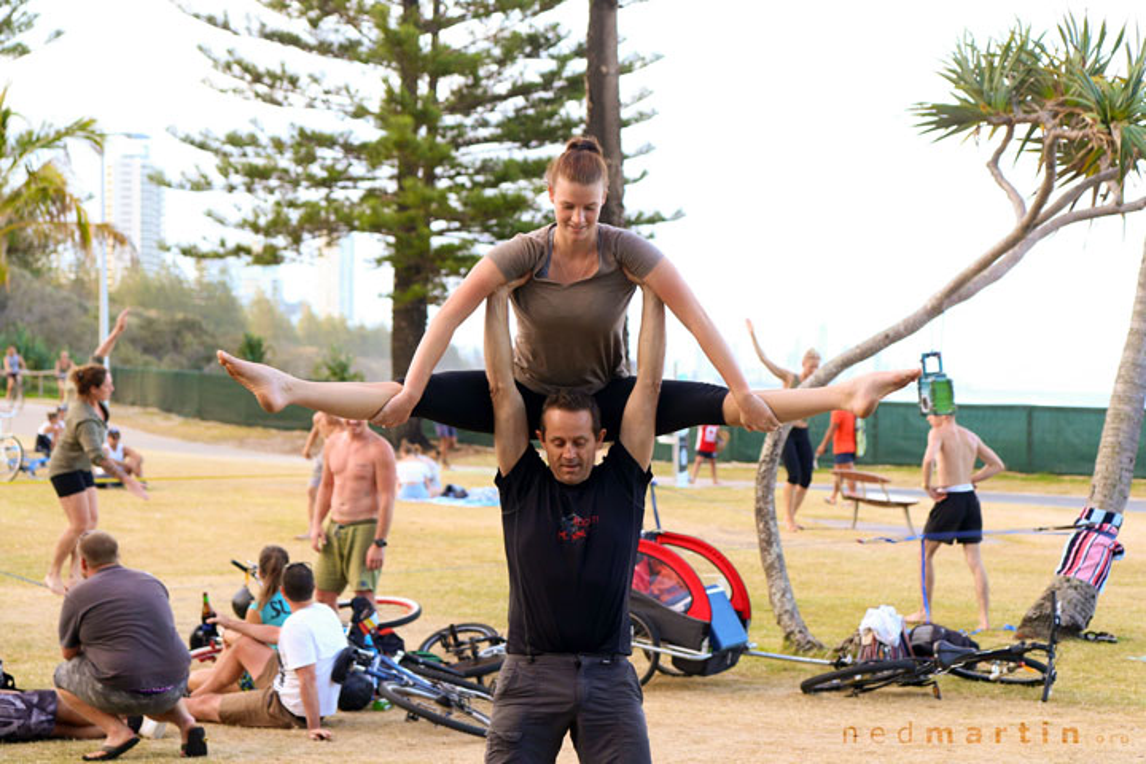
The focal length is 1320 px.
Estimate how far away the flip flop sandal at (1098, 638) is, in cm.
1035.2
